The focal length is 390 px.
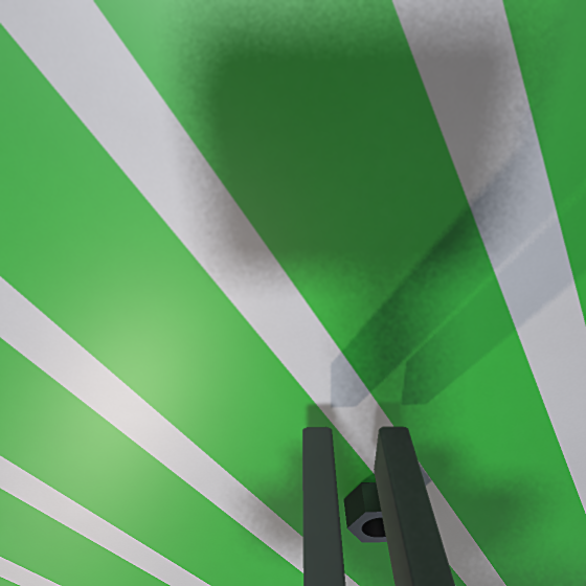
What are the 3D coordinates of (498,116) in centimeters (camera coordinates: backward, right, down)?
(-7.2, 3.8, -3.3)

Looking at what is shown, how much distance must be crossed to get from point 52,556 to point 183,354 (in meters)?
0.128

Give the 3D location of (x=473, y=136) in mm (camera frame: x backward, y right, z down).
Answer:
(-74, 34, -30)

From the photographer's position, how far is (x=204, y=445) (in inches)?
4.83

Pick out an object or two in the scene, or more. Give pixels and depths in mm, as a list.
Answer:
- nut (362, 511): 126 mm

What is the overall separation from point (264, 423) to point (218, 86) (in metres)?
0.089

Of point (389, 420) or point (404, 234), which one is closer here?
point (404, 234)

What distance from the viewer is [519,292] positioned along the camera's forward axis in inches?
3.66

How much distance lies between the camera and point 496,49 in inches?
2.63

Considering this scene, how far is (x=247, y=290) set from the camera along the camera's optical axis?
92 millimetres

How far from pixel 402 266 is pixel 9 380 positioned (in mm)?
108

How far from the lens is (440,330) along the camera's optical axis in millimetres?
99

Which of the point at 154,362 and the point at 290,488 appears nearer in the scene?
the point at 154,362

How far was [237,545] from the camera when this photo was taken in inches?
6.14

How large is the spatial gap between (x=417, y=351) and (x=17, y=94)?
101 millimetres

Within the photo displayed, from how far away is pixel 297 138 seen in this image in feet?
0.244

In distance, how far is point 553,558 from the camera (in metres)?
0.163

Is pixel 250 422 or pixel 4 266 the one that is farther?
pixel 250 422
